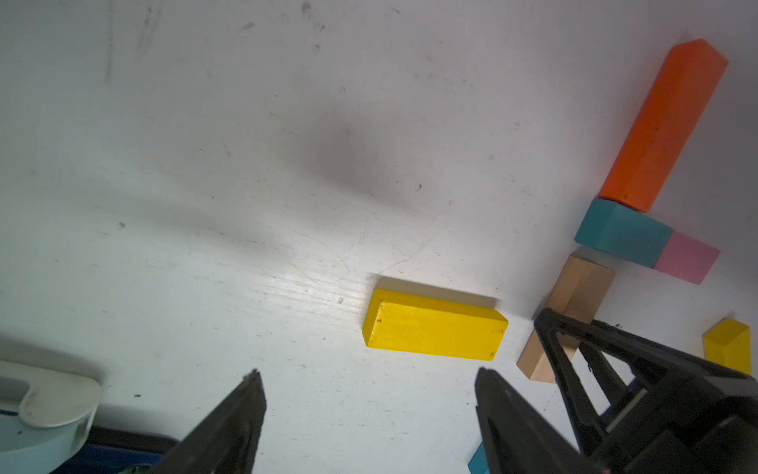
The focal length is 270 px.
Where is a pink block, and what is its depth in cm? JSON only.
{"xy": [688, 257], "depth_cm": 19.3}
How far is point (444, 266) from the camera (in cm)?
16.5
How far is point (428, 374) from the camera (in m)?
0.19
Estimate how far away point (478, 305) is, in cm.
18.0
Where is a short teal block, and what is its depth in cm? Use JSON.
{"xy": [617, 229], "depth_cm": 16.9}
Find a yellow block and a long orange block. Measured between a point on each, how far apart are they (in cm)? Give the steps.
Yellow block: pixel (409, 323), depth ≈ 15.8 cm
Long orange block: pixel (688, 83), depth ≈ 15.0 cm
Gap across the image ≈ 20.5 cm
Depth gap = 15.8 − 15.0 = 0.8 cm
Distance = √(gap across the image² + depth gap²) = √(20.5² + 0.8²) = 20.5 cm
